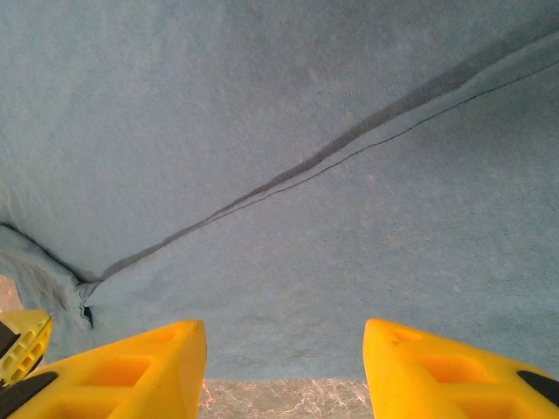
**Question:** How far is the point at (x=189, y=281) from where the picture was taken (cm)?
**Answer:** Around 24.8 cm

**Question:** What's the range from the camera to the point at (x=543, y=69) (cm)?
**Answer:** Around 10.4 cm

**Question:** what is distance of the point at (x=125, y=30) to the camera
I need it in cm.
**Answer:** Around 18.8 cm

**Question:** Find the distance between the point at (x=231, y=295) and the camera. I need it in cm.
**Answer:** Around 22.8 cm

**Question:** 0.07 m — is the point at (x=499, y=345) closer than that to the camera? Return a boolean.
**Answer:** False

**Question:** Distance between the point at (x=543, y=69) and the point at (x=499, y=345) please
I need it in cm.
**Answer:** Around 11.0 cm

